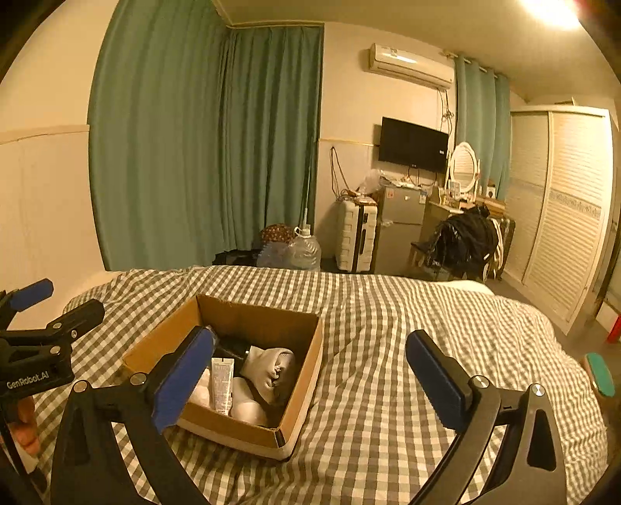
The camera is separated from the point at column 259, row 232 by 7.9 ft.
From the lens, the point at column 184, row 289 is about 1.5 ft away.
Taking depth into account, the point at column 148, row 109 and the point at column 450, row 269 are 6.4 ft apart.
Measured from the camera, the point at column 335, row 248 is 7.5 ft away.
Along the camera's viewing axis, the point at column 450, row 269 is 4.3 ft out.
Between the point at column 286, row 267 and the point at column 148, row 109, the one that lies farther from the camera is the point at column 286, row 267.
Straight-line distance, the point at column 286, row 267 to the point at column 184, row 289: 4.4 ft.
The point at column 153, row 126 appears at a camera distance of 3.0 ft.
